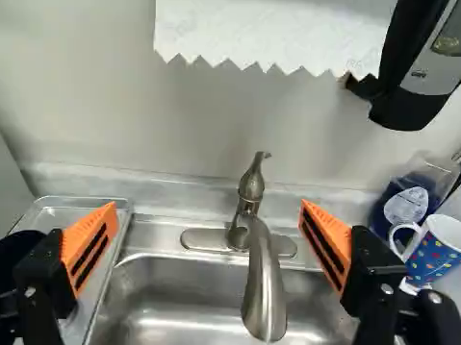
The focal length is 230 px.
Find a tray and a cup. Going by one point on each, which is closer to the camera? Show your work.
Tray: pixel (50, 212), depth ≈ 54.9 cm
Cup: pixel (442, 245), depth ≈ 39.1 cm
Comparison: 39.1 < 54.9
Closer to the camera: cup
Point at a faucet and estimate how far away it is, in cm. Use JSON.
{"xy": [265, 306], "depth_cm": 24.7}
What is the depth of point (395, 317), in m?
0.09
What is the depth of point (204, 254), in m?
0.49
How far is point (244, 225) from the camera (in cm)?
43.5
